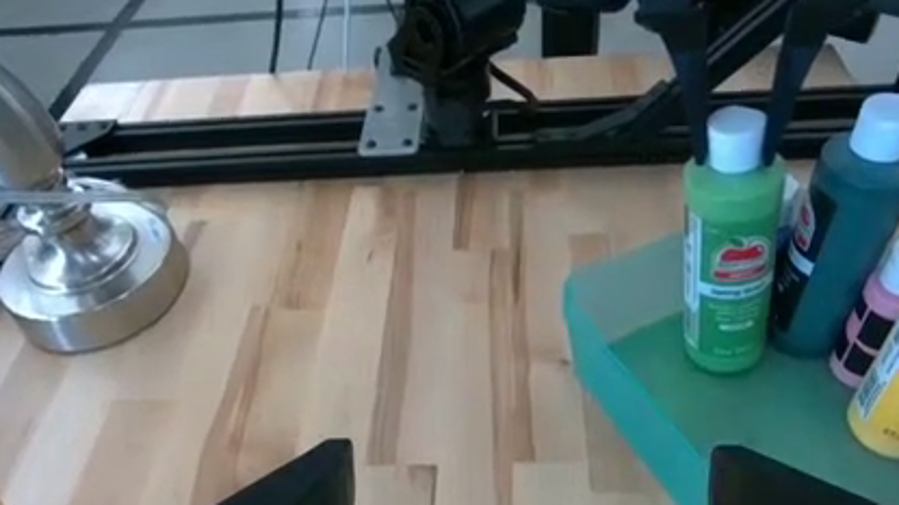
How should the TCP move, along its own three axes, to reach the green bottle at (735, 187)? Answer in a sentence. The TCP reaches the green bottle at (735, 187) after a tool-frame translation of 11.8 cm to the right, 1.3 cm up and 25.1 cm forward.
After a 10 cm push forward along its pointing axis, is the end effector still shy of the pink bottle at (884, 300)? Return a boolean. true
For alignment with the pink bottle at (884, 300), what lateral step should the arm take? Answer in a sentence. For the fingers to line up with the pink bottle at (884, 300), the hand should shift 21.0 cm to the right.
